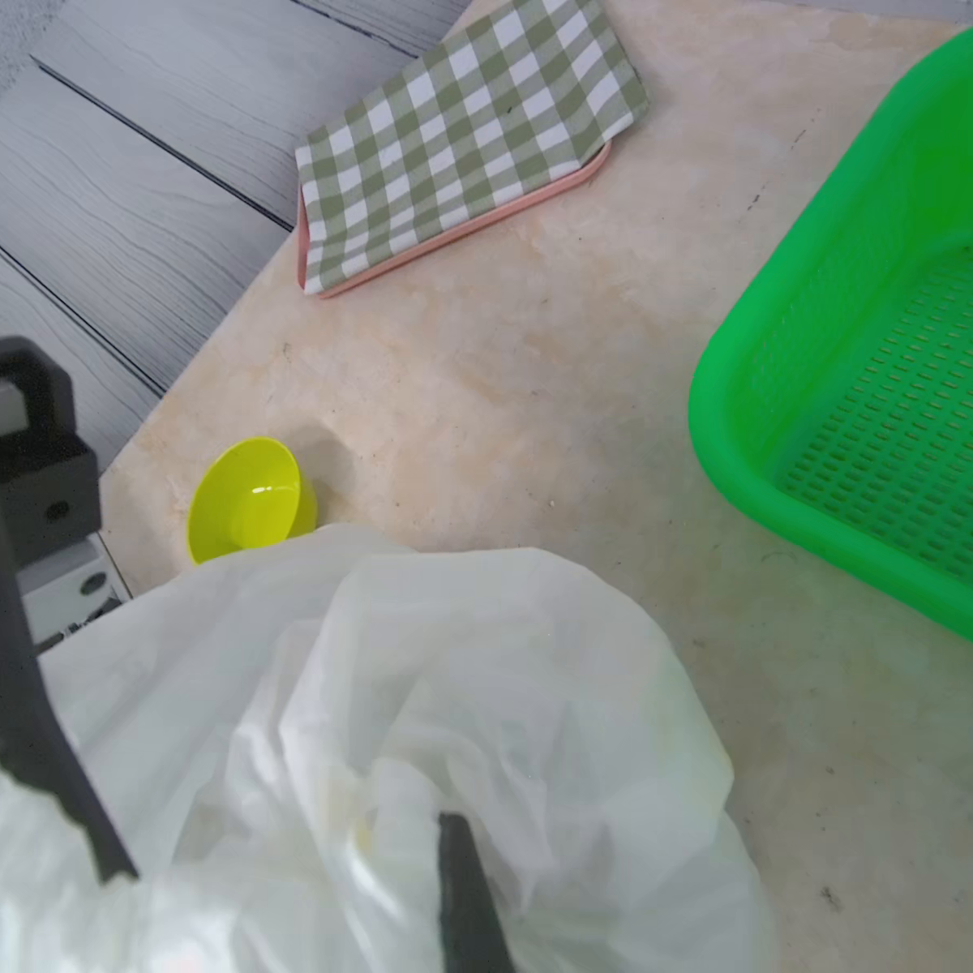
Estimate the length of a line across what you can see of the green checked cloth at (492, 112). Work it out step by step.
Real size ≈ 31.1 cm
Edges: (304, 211), (621, 46)
Size in the image = √((621 - 304)² + (211 - 46)²) = 357 px
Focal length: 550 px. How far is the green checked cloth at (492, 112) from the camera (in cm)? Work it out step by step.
Depth = focal length × real size / size in the image = 550 × 31.1 / 357 = 47.9 cm
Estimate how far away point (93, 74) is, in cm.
46.3
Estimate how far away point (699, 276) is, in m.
0.371
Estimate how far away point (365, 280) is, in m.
0.502
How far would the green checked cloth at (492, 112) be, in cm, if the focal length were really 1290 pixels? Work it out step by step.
Depth = focal length × real size / size in the image = 1290 × 31.1 / 357 = 112.4 cm
